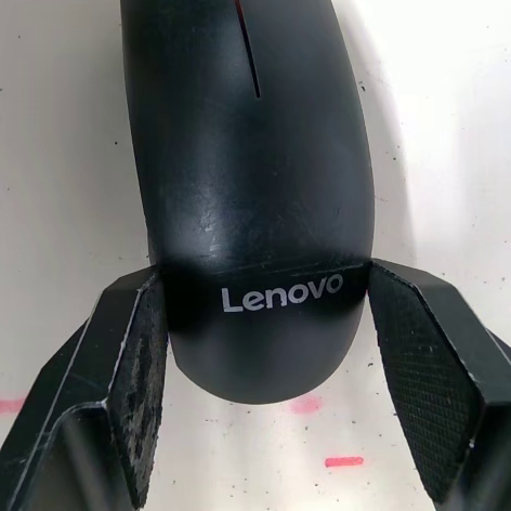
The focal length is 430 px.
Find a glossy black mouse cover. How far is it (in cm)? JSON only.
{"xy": [251, 143], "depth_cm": 8.6}
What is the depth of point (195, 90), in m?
0.088
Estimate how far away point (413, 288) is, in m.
0.074
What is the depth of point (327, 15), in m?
0.099
